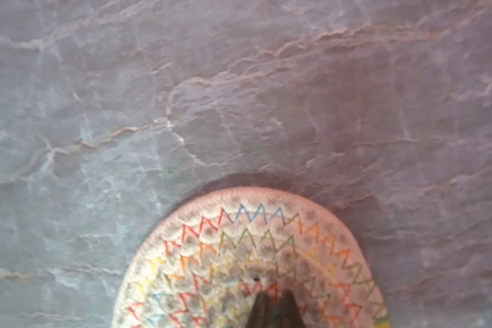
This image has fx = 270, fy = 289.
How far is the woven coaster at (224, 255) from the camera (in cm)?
10.2
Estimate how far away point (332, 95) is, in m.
0.106
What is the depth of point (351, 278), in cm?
9.5
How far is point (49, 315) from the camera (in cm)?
11.0
